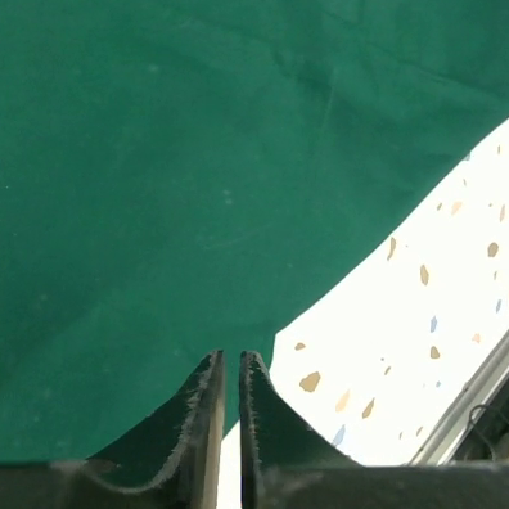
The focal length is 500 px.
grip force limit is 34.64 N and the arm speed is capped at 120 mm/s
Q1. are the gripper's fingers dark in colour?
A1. yes, they're dark

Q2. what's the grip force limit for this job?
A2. the grip force limit is 34.64 N.

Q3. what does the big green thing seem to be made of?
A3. it looks like it's made of fabric.

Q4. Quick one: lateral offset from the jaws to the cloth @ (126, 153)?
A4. Left by 0.05 meters.

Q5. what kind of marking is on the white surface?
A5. scattered tan, peach and bluish flecks, like terrazzo

